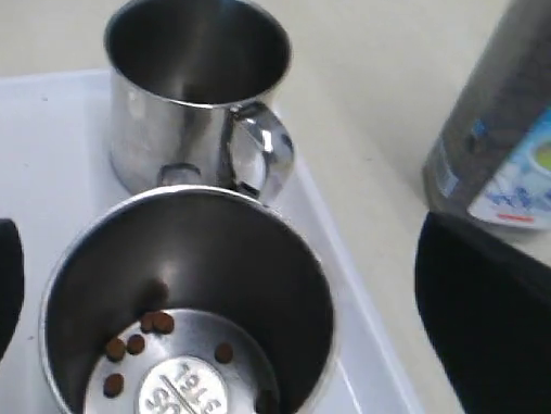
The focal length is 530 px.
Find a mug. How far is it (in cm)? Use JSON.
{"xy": [200, 55], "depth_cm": 28.6}
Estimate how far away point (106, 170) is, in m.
0.29
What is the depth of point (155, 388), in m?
0.20
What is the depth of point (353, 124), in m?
0.33
